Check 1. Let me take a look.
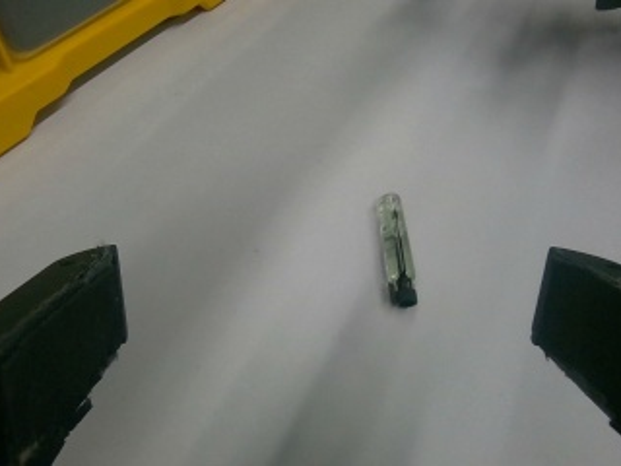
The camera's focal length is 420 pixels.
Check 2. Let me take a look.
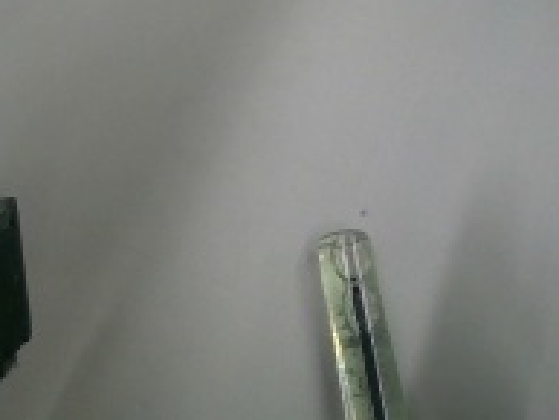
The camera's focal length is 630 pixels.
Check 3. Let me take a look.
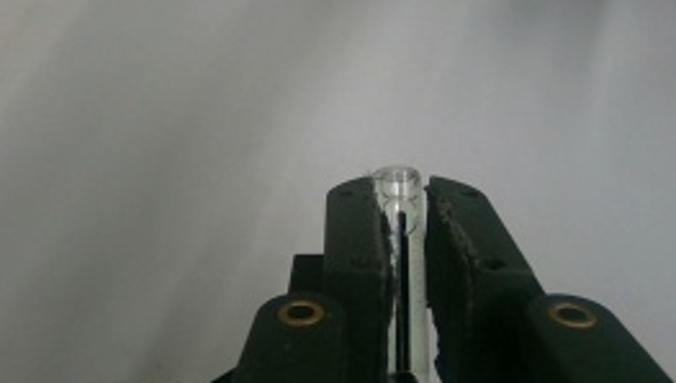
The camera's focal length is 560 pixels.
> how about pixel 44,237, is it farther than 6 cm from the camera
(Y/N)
Y
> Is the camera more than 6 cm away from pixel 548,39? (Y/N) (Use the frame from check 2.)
Y
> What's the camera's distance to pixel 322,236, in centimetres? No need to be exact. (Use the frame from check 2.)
Pixel 322,236 sits about 13 cm away.
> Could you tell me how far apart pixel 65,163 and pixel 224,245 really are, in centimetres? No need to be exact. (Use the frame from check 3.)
Around 6 cm.
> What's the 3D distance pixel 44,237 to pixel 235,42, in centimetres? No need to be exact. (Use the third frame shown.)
Just about 9 cm.
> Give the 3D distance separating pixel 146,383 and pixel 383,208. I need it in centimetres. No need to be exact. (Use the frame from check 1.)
Close to 12 cm.
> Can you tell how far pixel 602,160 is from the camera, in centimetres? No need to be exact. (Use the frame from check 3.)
Pixel 602,160 sits about 20 cm away.
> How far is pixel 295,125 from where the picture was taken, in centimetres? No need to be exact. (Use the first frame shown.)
Close to 22 cm.
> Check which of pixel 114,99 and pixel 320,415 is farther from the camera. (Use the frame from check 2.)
That's pixel 114,99.
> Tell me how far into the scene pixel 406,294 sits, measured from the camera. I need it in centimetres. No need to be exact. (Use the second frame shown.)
13 cm.
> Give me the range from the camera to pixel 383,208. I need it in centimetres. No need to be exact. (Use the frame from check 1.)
Roughly 20 cm.
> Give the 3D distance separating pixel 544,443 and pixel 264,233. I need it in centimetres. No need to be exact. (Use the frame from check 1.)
roughly 13 cm
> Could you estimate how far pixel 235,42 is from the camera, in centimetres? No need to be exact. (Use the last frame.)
It's roughly 20 cm from the lens.
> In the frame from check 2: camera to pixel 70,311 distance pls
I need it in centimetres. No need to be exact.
12 cm, roughly.
